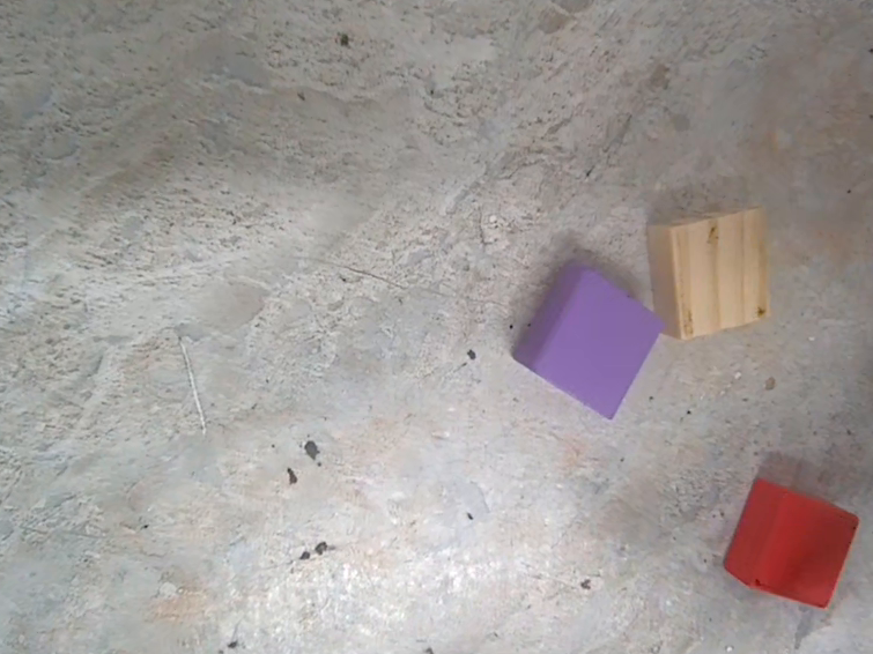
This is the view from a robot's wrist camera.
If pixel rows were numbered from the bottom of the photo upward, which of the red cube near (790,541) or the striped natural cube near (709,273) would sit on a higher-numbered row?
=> the striped natural cube
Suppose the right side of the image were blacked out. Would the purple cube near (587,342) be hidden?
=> yes
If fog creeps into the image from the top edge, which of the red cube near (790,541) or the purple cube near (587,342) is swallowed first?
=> the purple cube
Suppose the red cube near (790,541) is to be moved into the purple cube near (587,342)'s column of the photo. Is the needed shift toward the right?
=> no
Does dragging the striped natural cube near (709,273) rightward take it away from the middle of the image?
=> yes
